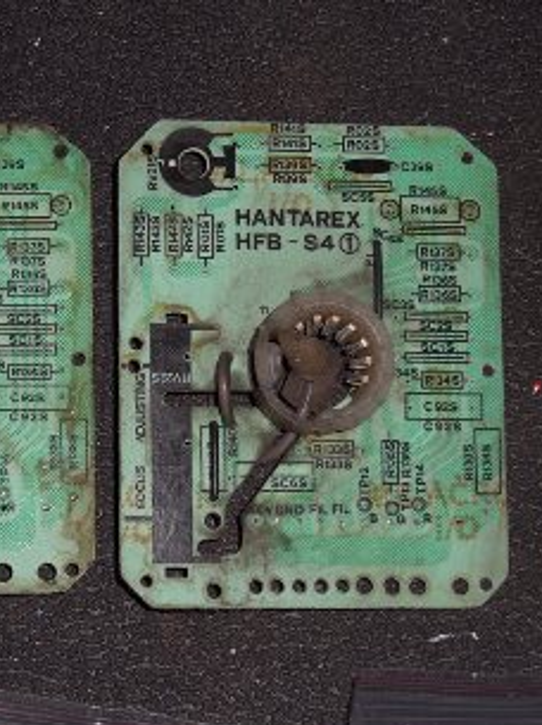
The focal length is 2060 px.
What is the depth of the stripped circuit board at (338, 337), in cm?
47.2
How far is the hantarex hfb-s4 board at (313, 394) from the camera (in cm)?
47.2
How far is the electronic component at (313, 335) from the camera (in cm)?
47.2
